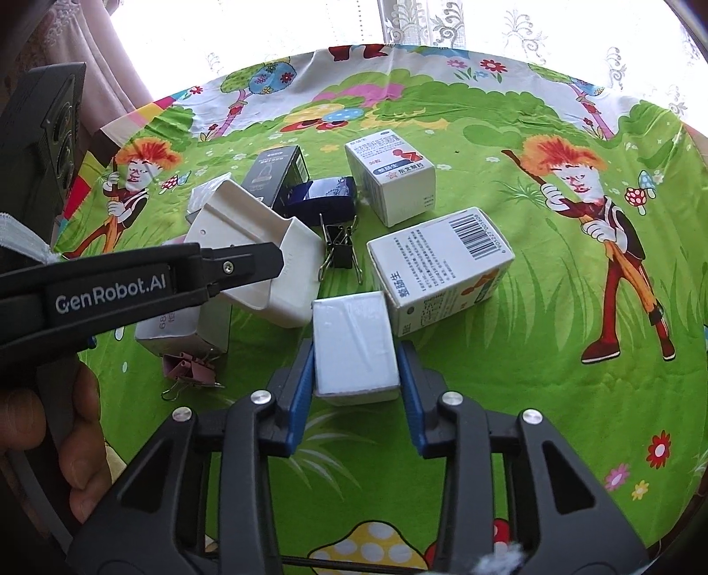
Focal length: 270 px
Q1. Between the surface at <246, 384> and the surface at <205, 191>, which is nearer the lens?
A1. the surface at <246, 384>

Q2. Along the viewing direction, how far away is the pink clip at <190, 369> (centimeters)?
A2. around 12.9 cm

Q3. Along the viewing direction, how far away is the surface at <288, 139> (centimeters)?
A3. around 30.1 cm

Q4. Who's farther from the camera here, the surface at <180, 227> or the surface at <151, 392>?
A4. the surface at <180, 227>

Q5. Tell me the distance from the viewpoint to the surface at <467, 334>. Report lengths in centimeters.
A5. around 14.2 cm

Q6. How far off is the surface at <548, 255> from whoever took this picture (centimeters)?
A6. around 15.8 cm

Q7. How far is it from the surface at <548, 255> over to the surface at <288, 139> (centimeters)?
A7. around 30.7 cm

